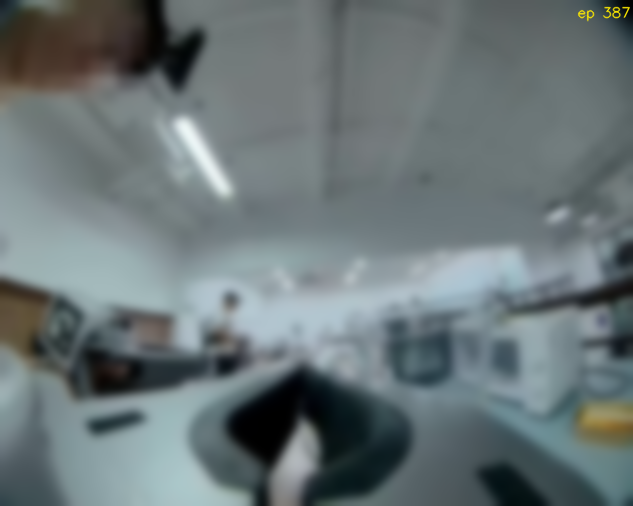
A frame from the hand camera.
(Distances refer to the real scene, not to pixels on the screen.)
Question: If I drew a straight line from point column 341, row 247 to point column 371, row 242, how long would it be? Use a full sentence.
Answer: Point column 341, row 247 and point column 371, row 242 sit about 0.57 meters from each other.

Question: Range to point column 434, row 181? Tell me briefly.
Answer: Point column 434, row 181 is at a depth of 3.31 meters.

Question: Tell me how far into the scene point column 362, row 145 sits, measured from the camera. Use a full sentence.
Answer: The camera sees point column 362, row 145 at a depth of 2.60 meters.

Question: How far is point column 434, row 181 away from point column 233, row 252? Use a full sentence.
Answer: The estimated distance from point column 233, row 252 to point column 434, row 181 is 4.26 meters.

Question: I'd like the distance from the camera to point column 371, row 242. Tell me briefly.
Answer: The depth of point column 371, row 242 is 3.28 meters.

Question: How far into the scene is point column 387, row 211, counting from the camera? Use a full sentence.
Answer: Measured from the camera, point column 387, row 211 is 3.41 meters away.

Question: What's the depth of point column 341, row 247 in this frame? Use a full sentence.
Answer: The estimated depth of point column 341, row 247 from the camera is 3.26 meters.

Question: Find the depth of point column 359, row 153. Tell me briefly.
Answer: The depth of point column 359, row 153 is 2.73 meters.

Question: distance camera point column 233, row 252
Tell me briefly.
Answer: The depth of point column 233, row 252 is 3.24 meters.

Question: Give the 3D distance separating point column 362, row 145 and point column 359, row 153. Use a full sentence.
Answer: Between point column 362, row 145 and point column 359, row 153, the distance is 0.15 meters.

